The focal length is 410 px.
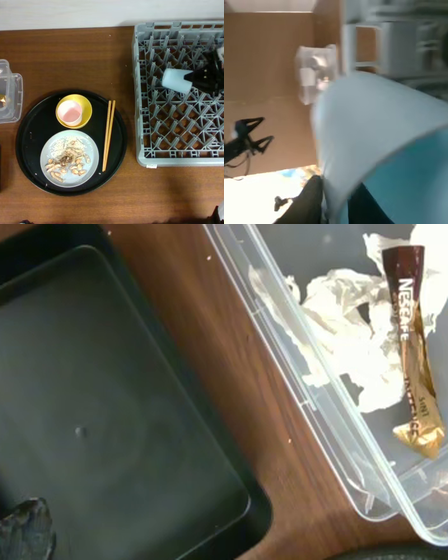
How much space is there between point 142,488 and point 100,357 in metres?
0.10

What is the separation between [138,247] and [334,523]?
280 millimetres

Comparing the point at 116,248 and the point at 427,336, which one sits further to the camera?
the point at 427,336

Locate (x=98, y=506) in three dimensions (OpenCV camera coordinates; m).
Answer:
(-0.095, 0.087, 0.327)

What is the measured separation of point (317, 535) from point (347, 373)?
0.450 ft

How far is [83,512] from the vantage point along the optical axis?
1.069 ft

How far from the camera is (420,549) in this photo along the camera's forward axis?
0.35 m

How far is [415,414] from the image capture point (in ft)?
1.06

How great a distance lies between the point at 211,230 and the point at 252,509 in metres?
0.23

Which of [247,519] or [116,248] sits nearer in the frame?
[116,248]

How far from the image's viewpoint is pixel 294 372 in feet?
1.11

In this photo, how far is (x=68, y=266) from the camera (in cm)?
32.6

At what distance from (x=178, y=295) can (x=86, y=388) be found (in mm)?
103

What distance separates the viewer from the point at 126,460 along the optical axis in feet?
1.08

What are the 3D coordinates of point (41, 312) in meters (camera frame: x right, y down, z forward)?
(-0.139, -0.061, 0.324)

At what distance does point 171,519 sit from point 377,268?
271 mm

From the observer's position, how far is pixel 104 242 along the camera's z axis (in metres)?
0.32

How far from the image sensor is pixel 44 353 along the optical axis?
32.4 cm

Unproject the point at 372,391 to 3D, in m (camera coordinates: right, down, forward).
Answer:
(0.121, 0.000, 0.328)

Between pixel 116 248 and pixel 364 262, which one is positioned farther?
pixel 364 262

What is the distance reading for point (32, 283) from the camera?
324 mm
